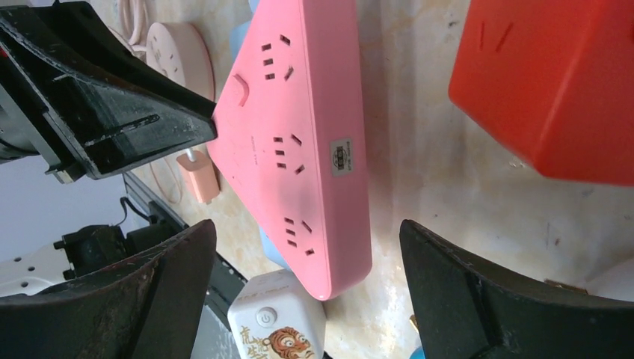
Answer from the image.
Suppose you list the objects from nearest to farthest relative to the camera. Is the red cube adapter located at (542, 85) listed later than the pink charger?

no

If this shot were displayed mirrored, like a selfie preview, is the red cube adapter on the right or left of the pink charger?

left

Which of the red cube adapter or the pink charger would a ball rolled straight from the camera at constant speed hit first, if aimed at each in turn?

the red cube adapter

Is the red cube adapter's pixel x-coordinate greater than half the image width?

yes

